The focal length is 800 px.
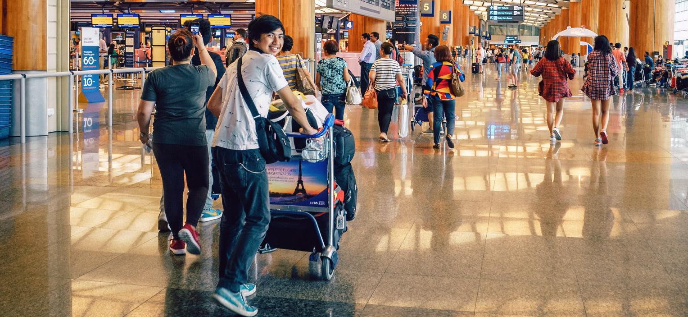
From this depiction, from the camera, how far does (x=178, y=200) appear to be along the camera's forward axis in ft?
16.1

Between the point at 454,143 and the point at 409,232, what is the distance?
5.31 m

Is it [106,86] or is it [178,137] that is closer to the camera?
[178,137]

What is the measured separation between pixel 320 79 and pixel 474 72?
34.9m

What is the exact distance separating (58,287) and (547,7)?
80.8 m

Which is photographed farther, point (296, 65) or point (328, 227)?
point (296, 65)

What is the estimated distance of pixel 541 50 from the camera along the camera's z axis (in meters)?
61.9

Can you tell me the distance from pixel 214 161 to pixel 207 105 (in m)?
0.59

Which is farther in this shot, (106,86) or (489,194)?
(106,86)

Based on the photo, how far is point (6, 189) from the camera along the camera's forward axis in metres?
6.85

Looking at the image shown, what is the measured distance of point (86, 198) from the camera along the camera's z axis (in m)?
6.54

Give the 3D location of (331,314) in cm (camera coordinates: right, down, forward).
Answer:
(-6, 74, 380)

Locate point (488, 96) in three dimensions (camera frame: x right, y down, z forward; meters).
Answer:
(4.02, -1.72, 22.43)

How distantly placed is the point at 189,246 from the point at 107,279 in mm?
657

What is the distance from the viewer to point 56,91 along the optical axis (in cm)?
1120

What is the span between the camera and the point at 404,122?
1145 cm

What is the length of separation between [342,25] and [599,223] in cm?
4347

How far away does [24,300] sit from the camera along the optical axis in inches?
153

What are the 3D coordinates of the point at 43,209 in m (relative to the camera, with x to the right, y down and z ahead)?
(-2.31, 0.39, 6.09)

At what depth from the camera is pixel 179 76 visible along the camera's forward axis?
15.4 feet

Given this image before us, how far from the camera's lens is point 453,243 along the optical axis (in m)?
5.25

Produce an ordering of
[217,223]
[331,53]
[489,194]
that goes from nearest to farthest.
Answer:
[217,223], [489,194], [331,53]

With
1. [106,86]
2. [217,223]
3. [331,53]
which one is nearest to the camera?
[217,223]
